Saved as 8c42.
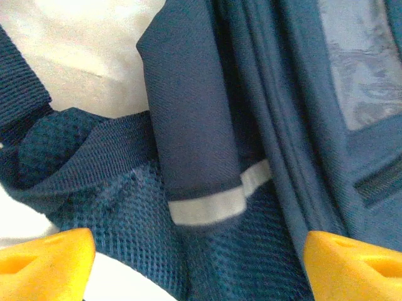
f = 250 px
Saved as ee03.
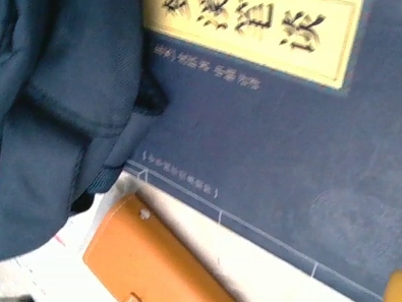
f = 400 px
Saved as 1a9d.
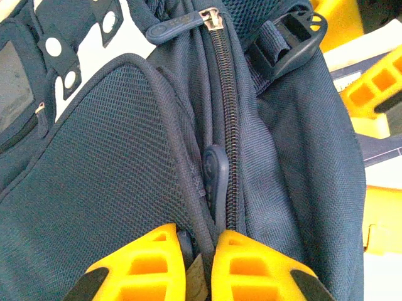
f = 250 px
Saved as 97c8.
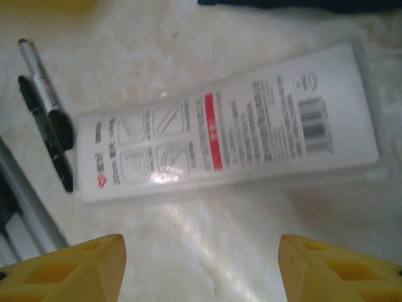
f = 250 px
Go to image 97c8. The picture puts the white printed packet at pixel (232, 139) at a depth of 167 millimetres.
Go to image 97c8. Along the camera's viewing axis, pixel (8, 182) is 253 millimetres out.
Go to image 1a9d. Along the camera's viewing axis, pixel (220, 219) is 92 millimetres out.
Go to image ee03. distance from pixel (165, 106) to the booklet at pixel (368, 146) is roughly 89 millimetres
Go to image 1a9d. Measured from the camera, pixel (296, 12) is 134 millimetres away.
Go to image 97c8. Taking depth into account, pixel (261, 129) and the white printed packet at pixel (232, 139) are 20 millimetres apart.
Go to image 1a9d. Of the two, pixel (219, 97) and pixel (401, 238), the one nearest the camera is pixel (219, 97).
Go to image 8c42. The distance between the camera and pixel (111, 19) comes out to 131 millimetres.
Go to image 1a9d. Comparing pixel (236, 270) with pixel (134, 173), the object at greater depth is pixel (134, 173).
